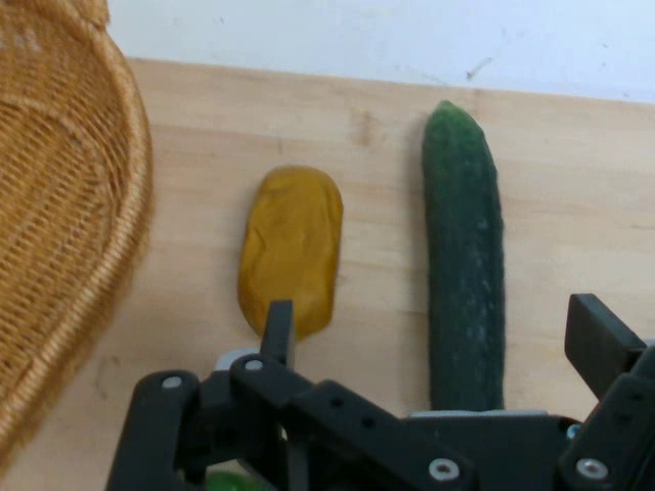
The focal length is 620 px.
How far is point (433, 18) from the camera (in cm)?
39.2
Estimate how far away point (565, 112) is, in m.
0.363
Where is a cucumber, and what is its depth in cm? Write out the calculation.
Position in the image: (461, 181)
Opposite edges: (429, 257), (503, 254)
Size in pixels = √((503 − 429)² + (257 − 254)²) = 74 px
Actual size ≈ 3.6 cm
Depth = focal length × actual size / size in pixels = 620 × 3.6 / 74 = 30.2 cm
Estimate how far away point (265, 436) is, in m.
0.131
